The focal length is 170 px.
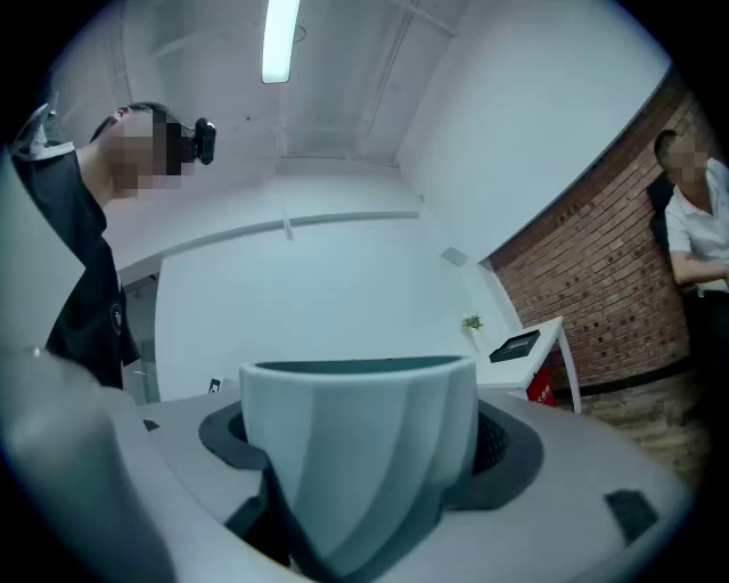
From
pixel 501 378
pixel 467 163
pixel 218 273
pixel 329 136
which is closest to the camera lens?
pixel 501 378

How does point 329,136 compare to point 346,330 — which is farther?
point 329,136

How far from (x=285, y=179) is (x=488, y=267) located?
1.98m

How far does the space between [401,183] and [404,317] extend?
150.3 cm

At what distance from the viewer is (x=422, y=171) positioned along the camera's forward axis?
5.124ft

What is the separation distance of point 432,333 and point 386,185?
4.932ft

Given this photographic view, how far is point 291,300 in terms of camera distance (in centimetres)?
94.8

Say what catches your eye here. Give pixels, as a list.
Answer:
- cup [362,450]

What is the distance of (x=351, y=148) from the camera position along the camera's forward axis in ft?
5.42

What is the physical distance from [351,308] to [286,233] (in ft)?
2.29

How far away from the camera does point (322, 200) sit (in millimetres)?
1293

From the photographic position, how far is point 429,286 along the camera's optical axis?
1256 mm

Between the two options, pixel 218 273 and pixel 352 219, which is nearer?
pixel 218 273

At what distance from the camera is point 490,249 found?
46.94 inches

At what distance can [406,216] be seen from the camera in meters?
1.54

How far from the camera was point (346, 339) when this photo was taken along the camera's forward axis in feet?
3.08

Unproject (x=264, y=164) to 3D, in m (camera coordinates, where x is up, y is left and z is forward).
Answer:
(1.288, 1.011, 1.347)

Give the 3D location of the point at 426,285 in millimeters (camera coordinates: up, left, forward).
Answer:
(54, -461, 1254)
